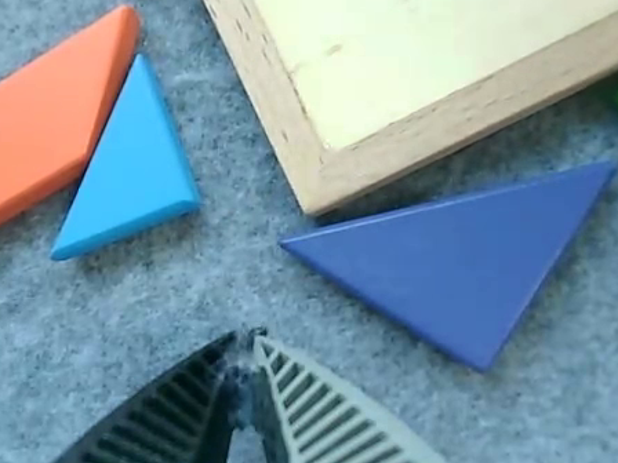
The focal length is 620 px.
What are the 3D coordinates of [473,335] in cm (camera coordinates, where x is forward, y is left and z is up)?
(11.9, -3.1, -2.0)

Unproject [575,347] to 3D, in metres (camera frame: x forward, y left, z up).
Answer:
(0.126, -0.053, -0.023)

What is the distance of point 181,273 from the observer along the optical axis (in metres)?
0.136

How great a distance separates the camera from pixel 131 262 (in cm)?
13.8

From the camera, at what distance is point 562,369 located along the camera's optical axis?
126 millimetres

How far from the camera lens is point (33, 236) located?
0.141 m

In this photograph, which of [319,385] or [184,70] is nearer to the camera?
[319,385]

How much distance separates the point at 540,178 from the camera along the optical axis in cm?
12.2

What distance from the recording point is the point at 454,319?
12.0cm

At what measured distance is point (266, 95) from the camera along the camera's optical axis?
12.8 cm

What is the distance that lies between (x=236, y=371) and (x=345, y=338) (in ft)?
0.086

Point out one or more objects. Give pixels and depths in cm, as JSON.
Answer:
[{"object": "orange parallelogram", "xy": [22, 138], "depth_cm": 13.4}, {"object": "dark blue triangle", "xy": [465, 255], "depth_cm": 12.1}, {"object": "light blue triangle", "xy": [124, 166], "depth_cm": 13.1}]

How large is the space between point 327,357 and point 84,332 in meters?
0.055

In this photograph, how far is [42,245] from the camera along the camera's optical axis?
141mm

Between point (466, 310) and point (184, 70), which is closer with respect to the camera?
point (466, 310)

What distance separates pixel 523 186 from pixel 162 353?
0.270 feet

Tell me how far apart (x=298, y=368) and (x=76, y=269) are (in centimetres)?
6.1
